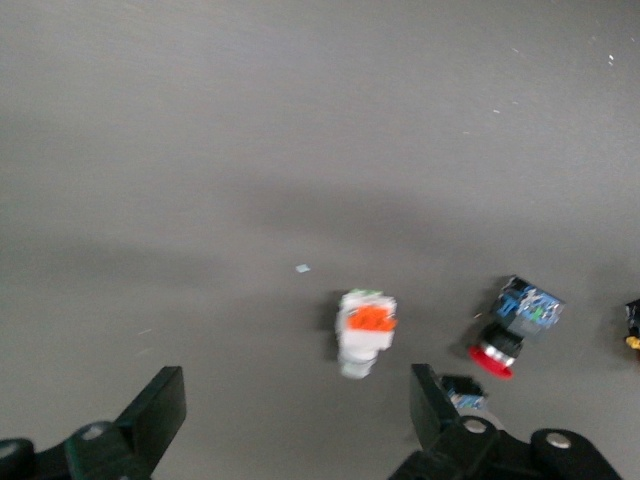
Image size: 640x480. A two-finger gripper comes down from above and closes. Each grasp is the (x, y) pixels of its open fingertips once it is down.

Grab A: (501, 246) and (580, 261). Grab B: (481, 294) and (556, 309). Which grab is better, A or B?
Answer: B

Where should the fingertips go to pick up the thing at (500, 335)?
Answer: [[467, 359], [535, 275]]

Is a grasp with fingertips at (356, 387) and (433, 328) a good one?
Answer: No

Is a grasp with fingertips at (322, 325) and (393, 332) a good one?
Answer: Yes

